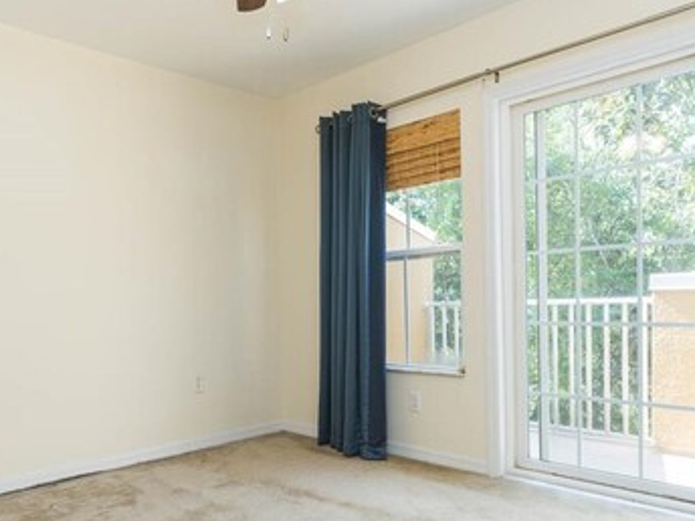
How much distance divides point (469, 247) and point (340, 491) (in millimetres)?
1530

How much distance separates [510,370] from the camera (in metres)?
3.40

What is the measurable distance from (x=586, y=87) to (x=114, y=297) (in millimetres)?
2811

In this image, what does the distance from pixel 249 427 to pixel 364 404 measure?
3.31ft

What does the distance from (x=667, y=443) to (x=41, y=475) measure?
10.9 feet

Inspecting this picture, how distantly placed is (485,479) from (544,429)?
0.43m

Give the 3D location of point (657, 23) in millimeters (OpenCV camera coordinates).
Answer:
(1344, -1032, 3000)

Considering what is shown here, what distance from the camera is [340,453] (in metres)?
3.75

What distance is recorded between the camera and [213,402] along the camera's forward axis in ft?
13.0

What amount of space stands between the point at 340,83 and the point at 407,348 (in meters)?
1.84

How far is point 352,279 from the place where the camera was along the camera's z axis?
3.79 m

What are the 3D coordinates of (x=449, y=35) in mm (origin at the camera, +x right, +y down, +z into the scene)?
(549, -1260, 3654)

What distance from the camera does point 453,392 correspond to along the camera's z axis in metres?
3.54

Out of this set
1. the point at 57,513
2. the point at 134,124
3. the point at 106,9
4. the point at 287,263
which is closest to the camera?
the point at 57,513

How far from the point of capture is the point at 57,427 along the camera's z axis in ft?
10.2

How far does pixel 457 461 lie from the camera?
11.4 ft

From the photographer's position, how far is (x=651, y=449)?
321 centimetres

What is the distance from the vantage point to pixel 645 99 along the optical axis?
3.17 meters

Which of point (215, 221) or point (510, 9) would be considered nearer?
point (510, 9)

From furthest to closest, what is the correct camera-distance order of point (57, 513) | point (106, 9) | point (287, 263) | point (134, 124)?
point (287, 263), point (134, 124), point (106, 9), point (57, 513)

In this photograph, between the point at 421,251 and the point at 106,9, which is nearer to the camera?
the point at 106,9

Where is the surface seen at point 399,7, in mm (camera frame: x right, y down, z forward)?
(241, -1297, 3308)

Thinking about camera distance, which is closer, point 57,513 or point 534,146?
point 57,513
